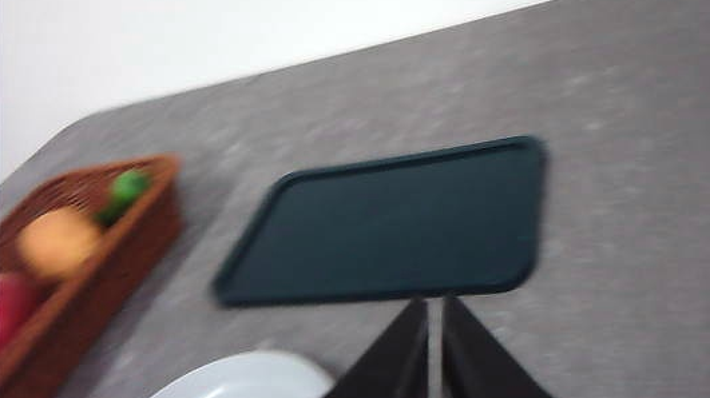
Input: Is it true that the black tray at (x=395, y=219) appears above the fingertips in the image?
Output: Yes.
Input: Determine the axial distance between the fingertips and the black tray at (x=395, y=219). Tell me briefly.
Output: The black tray at (x=395, y=219) is 32.7 centimetres ahead.
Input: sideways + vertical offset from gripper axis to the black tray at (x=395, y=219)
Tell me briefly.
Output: The gripper should go 2.9 centimetres left and 13.7 centimetres down.
